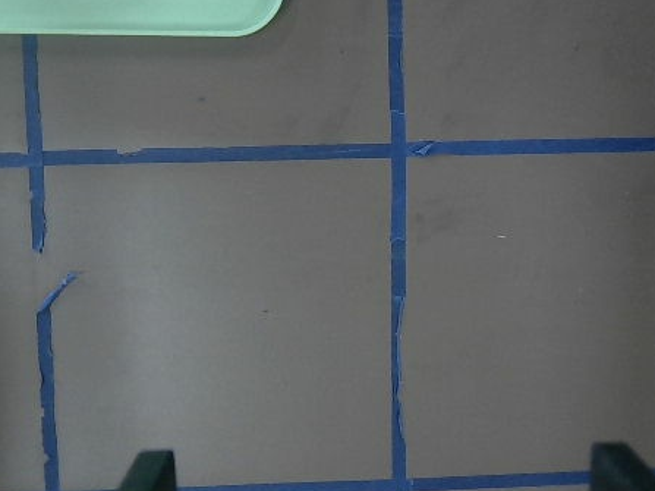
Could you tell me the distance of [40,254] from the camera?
0.462m

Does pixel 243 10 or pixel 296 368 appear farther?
pixel 296 368

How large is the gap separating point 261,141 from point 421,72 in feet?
0.389

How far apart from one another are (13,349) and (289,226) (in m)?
0.207

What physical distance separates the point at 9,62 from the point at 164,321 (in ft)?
0.661

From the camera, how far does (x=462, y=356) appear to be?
48.6 cm

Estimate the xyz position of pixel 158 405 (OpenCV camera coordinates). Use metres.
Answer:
(-0.117, 0.111, 0.479)

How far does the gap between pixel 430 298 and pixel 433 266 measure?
23 millimetres

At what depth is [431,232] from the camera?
0.474 meters

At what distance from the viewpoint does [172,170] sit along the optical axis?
1.509ft

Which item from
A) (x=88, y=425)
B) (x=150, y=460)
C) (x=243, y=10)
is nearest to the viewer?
(x=150, y=460)

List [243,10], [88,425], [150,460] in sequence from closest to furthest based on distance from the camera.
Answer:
[150,460], [243,10], [88,425]

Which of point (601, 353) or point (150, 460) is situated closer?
point (150, 460)

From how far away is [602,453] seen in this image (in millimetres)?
142

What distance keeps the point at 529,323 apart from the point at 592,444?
0.337ft

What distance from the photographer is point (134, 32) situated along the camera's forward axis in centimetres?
43.9

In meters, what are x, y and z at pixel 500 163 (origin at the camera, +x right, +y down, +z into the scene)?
(0.120, -0.057, 0.470)

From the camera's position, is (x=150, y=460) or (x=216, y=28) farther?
(x=216, y=28)

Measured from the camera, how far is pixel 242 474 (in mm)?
489

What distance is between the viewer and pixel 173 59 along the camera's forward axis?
17.74 inches

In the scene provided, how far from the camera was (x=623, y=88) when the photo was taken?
0.467m

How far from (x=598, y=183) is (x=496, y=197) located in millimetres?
73

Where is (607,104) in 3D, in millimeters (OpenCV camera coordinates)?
(194, -98, 468)
